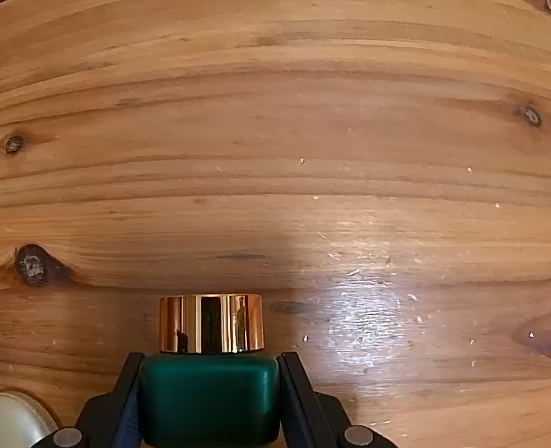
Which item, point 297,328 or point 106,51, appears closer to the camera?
point 297,328

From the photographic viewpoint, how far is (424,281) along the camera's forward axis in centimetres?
14.5

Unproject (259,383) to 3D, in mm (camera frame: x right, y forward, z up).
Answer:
(-3, 90, -39)

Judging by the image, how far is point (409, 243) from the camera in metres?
0.148

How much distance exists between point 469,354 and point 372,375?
1.71 inches

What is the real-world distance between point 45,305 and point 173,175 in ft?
0.268

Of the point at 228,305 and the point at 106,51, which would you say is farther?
the point at 106,51

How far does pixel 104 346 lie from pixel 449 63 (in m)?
0.207

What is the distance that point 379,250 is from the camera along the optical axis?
0.485ft

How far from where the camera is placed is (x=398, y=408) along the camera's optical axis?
0.134m

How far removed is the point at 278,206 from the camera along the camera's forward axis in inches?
6.00

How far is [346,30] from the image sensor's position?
171 millimetres

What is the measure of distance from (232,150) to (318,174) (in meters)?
0.037

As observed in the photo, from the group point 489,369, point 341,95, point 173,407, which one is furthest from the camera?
point 341,95

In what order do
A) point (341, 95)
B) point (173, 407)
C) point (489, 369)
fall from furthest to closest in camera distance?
point (341, 95) → point (489, 369) → point (173, 407)

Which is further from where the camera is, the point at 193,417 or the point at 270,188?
the point at 270,188

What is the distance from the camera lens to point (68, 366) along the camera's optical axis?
0.139m

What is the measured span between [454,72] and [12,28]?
260 mm

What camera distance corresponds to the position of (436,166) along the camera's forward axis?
0.155m

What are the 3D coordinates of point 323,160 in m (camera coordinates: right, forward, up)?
(0.020, 0.156, 0.026)

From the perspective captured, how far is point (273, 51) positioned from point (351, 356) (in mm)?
138

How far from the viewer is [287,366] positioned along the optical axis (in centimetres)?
10.2

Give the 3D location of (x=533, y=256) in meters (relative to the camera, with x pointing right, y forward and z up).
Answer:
(0.119, 0.146, -0.011)
